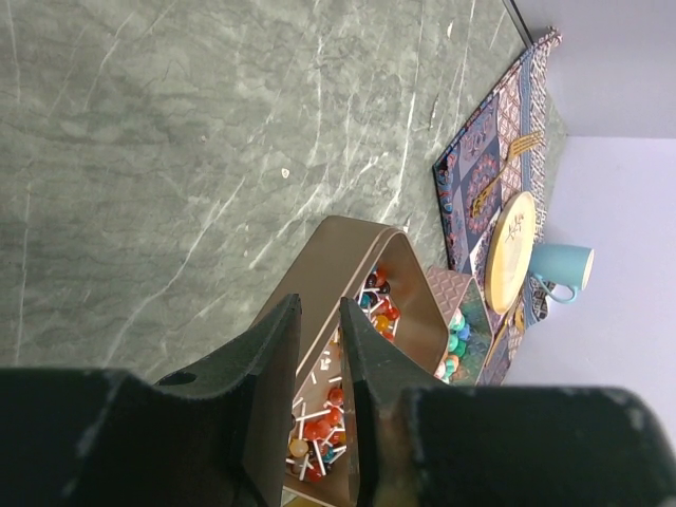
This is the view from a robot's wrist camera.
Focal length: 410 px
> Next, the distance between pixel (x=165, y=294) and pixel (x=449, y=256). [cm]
36.2 cm
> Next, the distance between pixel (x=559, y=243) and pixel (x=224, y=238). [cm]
86.3 cm
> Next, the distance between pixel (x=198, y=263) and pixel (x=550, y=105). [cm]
73.1 cm
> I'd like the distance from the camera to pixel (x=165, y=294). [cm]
22.4 cm
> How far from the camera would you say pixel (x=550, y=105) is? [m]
0.732 m
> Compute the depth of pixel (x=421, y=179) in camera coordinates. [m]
0.418 m
